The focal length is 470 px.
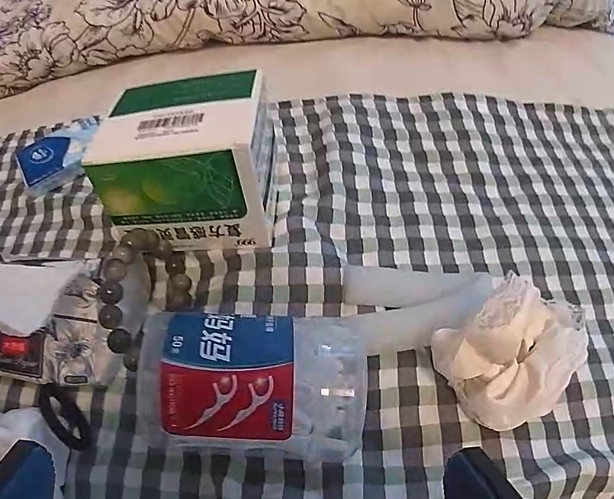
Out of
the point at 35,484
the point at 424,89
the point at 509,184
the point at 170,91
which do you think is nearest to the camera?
the point at 35,484

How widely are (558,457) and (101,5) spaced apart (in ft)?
1.758

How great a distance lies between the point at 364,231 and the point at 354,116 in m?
0.104

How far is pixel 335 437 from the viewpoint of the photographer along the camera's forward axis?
0.588ft

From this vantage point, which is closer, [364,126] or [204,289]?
[204,289]

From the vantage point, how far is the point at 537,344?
0.199 metres

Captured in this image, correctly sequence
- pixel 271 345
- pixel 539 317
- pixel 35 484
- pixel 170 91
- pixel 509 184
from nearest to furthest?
pixel 35 484 < pixel 271 345 < pixel 539 317 < pixel 170 91 < pixel 509 184

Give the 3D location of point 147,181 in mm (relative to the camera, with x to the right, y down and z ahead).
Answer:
(-81, -36, 233)

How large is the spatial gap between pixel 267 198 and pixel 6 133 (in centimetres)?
32.5

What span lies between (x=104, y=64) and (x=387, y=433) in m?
0.471

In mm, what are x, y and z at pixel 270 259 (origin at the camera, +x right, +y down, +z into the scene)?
(-20, 6, 262)

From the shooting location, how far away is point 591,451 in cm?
18.5

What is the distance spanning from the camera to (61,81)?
1.481 feet

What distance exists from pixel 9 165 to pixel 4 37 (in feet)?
0.671

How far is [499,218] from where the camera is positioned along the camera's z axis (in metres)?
0.294

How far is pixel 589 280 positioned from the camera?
0.257m

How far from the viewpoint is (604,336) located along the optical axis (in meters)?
0.234

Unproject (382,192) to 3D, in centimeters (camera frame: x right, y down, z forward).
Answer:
(5.0, -3.8, 31.1)

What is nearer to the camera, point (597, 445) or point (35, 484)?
point (35, 484)

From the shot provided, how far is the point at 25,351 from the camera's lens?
22.0 cm

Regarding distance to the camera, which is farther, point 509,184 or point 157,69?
point 157,69

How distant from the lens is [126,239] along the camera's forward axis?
259mm

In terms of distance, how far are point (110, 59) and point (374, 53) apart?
27.6cm
